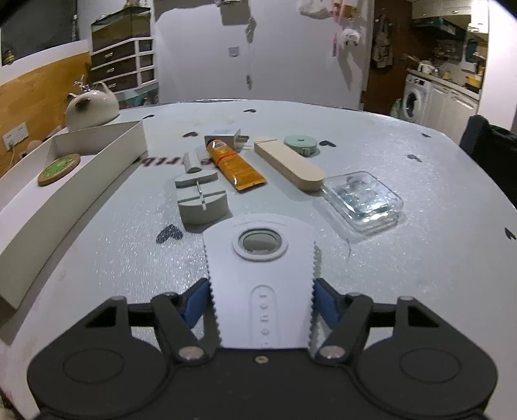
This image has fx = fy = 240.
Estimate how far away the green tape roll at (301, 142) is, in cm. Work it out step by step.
Actual size ≈ 4.5 cm
Edges: (286, 145), (318, 146)
Size in pixels = √((318 − 286)² + (146 − 145)²) = 32 px
Depth = focal length × actual size / size in pixels = 240 × 4.5 / 32 = 33.8 cm
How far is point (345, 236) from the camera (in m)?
0.20
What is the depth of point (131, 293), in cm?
15.7
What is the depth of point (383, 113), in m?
2.73
